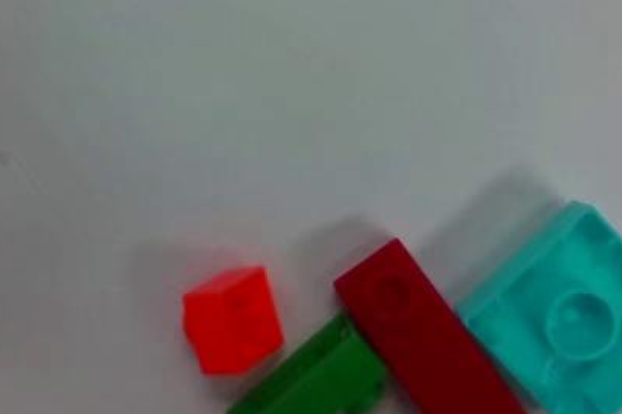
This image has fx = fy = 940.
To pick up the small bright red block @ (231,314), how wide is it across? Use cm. The small bright red block @ (231,314): about 1.8 cm.
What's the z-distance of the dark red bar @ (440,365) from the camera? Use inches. That's 6.9 in.
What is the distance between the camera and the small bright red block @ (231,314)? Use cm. That's 17.5 cm.
